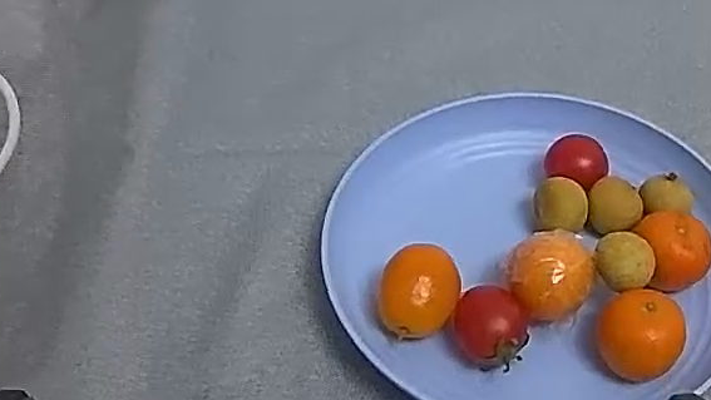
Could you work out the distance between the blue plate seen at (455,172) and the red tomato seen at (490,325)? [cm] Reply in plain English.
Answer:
Measured point to point, the blue plate seen at (455,172) and the red tomato seen at (490,325) are 10.3 centimeters apart.
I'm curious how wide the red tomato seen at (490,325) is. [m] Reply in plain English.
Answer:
The physical width of the red tomato seen at (490,325) comes out to 0.033 meters.
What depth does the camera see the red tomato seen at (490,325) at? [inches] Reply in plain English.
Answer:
The red tomato seen at (490,325) appears at a camera distance of 14.7 inches.
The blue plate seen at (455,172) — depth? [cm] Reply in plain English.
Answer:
The distance from the camera to the blue plate seen at (455,172) is 45.4 centimeters.
